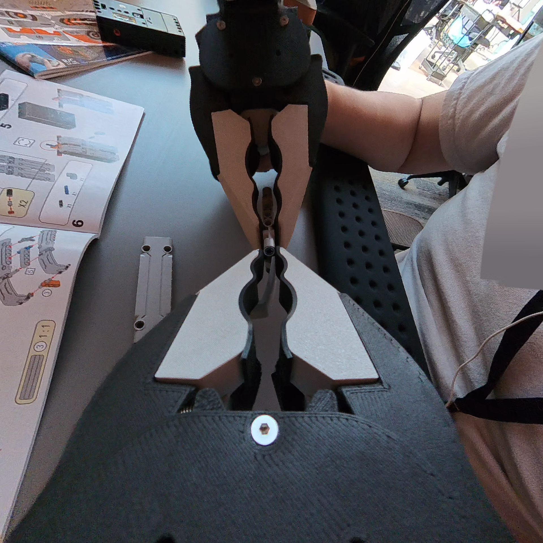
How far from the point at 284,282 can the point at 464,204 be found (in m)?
0.264

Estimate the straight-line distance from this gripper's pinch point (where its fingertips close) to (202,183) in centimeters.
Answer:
14.6

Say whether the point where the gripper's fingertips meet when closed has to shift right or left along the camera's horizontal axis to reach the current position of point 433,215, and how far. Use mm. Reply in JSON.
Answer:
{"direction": "right", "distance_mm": 209}

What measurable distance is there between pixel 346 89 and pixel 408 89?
3587mm

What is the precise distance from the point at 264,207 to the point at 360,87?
1.260m

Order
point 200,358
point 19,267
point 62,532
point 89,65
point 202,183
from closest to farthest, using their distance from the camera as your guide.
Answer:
point 62,532, point 200,358, point 19,267, point 202,183, point 89,65

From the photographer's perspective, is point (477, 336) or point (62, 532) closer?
point (62, 532)

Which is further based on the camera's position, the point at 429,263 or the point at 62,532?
the point at 429,263

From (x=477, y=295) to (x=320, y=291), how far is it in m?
0.196

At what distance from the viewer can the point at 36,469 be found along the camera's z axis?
124mm

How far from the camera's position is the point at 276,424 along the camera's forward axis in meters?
0.051

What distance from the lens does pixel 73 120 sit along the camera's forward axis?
22.9 centimetres

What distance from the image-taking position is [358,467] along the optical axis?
45 mm

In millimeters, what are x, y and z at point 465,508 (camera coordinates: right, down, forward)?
(36, 44, 42)

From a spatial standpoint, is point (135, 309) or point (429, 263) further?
point (429, 263)

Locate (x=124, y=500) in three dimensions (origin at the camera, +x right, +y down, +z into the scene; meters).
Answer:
(-0.026, 0.041, 0.041)

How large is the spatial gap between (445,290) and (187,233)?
0.260 m

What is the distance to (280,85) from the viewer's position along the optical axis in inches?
5.82

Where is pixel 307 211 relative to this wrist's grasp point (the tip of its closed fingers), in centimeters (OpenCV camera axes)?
(4.5, -6.1, 13.1)

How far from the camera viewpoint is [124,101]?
0.870ft

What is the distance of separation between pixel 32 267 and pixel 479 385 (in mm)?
345

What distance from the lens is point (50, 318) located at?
14.6 cm

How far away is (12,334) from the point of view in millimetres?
138

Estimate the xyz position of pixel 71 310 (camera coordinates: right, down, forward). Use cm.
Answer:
(-14.1, 2.8, 16.0)

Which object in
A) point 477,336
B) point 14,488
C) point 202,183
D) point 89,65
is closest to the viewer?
point 14,488

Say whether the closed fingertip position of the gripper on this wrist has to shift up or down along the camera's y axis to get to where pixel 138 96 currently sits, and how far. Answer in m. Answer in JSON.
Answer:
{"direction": "up", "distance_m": 0.198}

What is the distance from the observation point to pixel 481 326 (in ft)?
0.642
